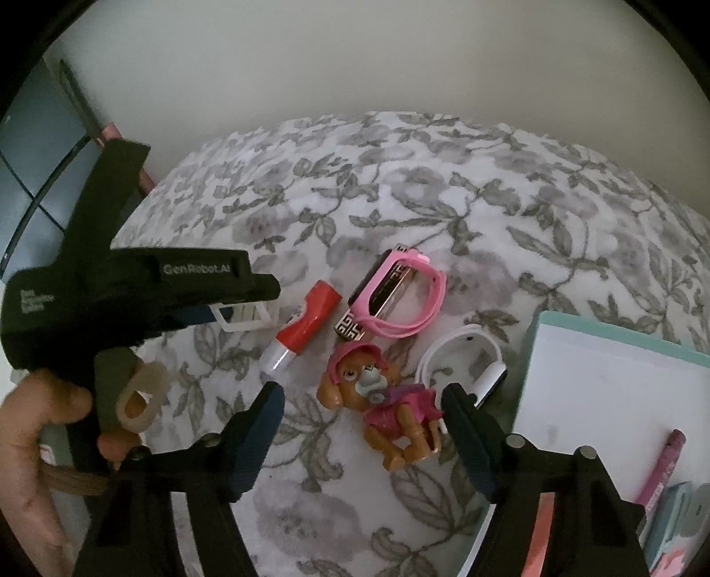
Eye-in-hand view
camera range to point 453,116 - 30.7 centimetres.
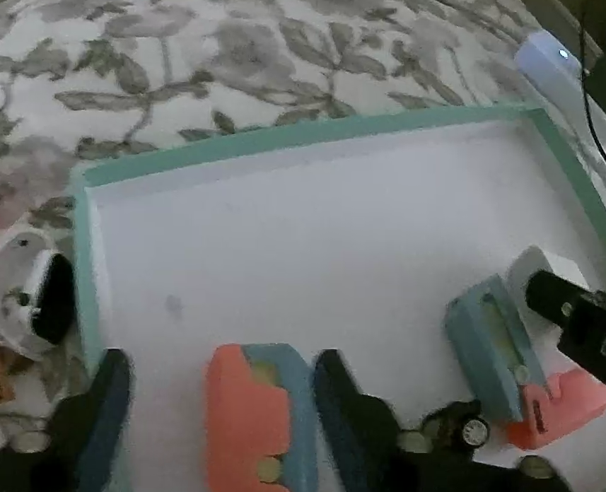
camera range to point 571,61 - 31.0 centimetres.
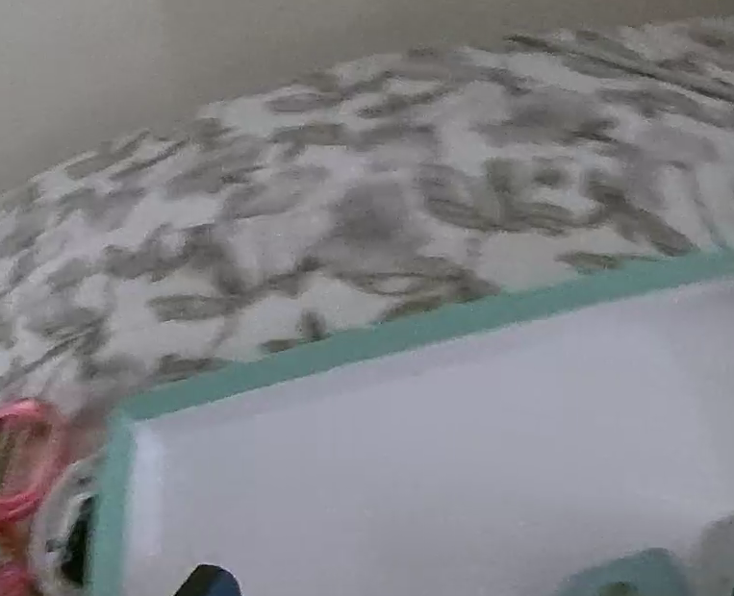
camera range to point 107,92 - 50.3 centimetres.
